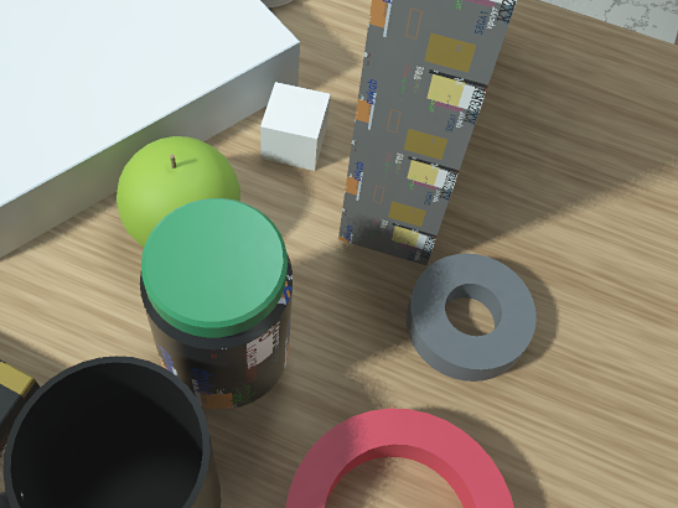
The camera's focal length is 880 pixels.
What depth does the camera see the block at 294,125 at? No need to be exact.
Approximately 526 mm
Depth ordering question: the jar at 218,300 in front of the box at 68,68 relative to the camera? Reply YES or NO.
YES
Checking: how far is the mug at 104,475 from my camera right now? No need to be exact.
Approximately 454 mm
i need the depth for the spot at 1,236
No need to be exact.
Approximately 495 mm
Say how far the box at 68,68 is from the mug at 104,475. No need to be exact.
Approximately 238 mm
how far between the jar at 218,300 and the spot at 476,353
No need to be exact.
Approximately 164 mm
